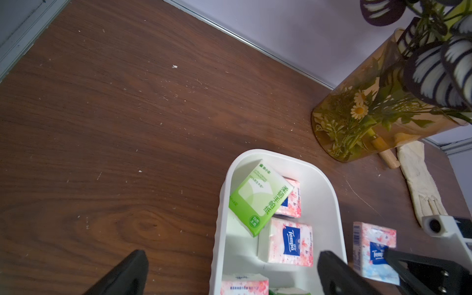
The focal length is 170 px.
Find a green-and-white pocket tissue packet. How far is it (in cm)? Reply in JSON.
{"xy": [264, 189], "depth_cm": 20.1}
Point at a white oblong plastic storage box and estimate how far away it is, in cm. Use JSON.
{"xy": [235, 249], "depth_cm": 22.0}
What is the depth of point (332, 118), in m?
0.329
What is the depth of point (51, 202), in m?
0.171
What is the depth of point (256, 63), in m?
0.370
